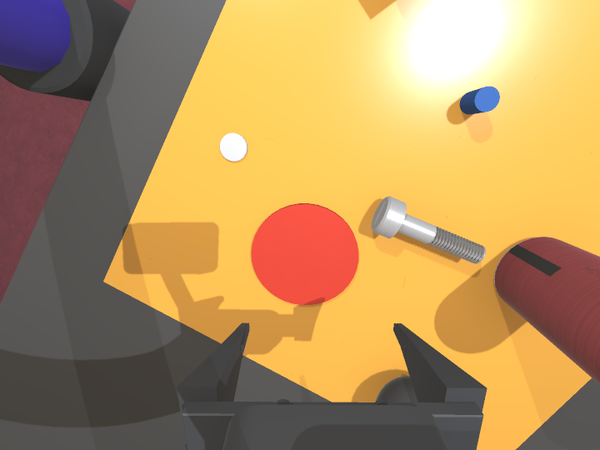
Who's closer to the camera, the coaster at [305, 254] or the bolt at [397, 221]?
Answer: The bolt.
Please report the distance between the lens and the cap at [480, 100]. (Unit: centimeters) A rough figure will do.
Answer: 21 centimeters.
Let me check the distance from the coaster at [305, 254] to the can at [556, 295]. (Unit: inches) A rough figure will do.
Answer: 7 inches.
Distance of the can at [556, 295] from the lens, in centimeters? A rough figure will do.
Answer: 20 centimeters.
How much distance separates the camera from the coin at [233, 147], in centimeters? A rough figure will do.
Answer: 25 centimeters.
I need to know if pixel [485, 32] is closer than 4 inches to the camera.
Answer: No.
